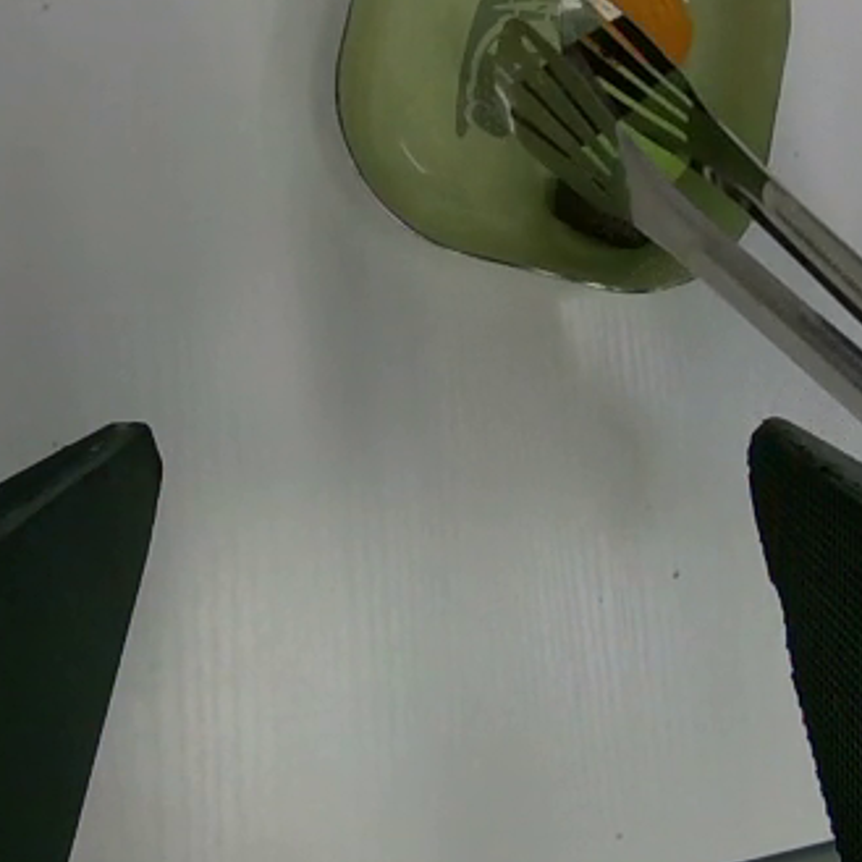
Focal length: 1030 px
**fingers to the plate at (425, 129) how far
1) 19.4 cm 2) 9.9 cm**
1

